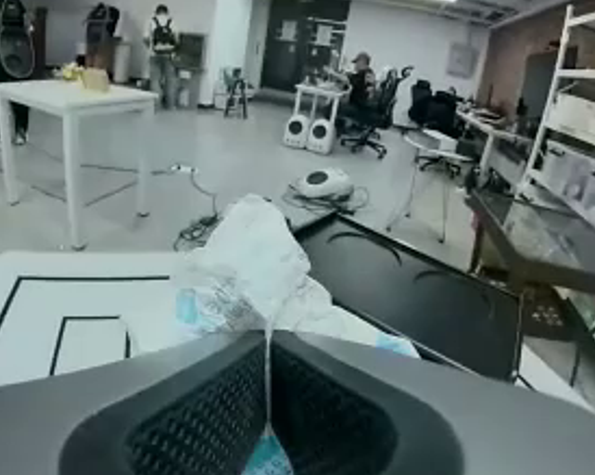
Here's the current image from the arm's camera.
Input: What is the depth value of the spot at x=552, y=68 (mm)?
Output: Approximately 2580 mm.
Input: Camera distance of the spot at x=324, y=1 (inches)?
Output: Approximately 178.6 in.
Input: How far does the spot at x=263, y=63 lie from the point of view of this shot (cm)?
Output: Approximately 509.0 cm.
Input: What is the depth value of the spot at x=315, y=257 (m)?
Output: Approximately 0.345 m.
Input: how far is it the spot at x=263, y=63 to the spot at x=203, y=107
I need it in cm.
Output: Approximately 133.1 cm.
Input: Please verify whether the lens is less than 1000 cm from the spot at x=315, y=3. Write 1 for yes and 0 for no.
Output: 1
